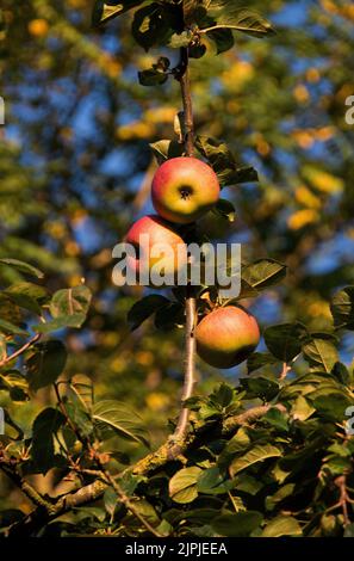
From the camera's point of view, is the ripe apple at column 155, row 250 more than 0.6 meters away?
Yes
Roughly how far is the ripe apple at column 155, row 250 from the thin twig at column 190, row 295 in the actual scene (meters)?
0.06
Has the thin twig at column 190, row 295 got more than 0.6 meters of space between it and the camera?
Yes
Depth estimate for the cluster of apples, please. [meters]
1.46
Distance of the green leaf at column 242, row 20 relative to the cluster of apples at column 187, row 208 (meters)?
0.21
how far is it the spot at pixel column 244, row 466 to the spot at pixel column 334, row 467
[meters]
0.09
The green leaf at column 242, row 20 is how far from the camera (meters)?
1.48
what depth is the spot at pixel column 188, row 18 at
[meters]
1.45
